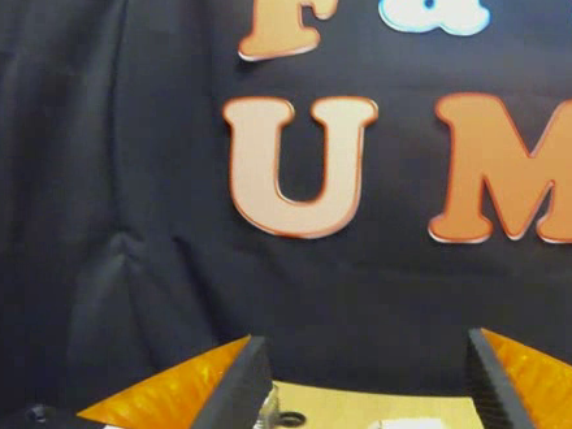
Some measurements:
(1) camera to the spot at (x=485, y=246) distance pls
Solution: ~0.703 meters
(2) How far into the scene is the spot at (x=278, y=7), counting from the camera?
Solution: ~0.789 meters
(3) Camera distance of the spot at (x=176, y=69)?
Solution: ~0.898 meters
